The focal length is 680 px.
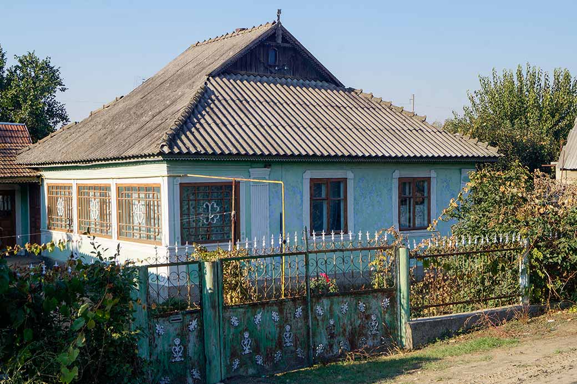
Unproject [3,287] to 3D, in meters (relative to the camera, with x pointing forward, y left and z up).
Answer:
(6.35, 2.67, -0.89)

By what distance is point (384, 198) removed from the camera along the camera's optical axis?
1684cm

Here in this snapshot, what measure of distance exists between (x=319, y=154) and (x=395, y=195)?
9.10ft

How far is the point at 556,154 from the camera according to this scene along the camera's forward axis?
31406 mm

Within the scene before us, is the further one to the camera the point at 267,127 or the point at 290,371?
the point at 267,127

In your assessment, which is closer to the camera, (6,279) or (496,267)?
(6,279)

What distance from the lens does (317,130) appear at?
16.9 meters

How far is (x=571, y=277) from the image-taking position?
1152 centimetres

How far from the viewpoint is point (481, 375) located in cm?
805

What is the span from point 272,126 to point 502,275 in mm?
7160

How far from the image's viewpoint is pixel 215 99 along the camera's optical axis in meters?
16.7

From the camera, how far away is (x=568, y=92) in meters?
37.6

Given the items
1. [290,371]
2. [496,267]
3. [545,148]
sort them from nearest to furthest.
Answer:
[290,371] → [496,267] → [545,148]

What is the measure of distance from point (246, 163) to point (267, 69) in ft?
17.5

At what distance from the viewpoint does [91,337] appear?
277 inches

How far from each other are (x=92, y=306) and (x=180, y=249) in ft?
22.4

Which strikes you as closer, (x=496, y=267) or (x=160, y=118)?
(x=496, y=267)

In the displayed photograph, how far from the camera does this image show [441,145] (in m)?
17.9

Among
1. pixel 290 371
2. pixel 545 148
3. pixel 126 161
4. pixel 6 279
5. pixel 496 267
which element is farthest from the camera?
pixel 545 148

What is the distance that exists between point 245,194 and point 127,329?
7.60m

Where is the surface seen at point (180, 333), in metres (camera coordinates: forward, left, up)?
(8.14, 1.30, -1.70)

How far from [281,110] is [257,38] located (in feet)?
8.49

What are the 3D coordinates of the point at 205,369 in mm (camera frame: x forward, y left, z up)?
(8273, 1019, -2160)
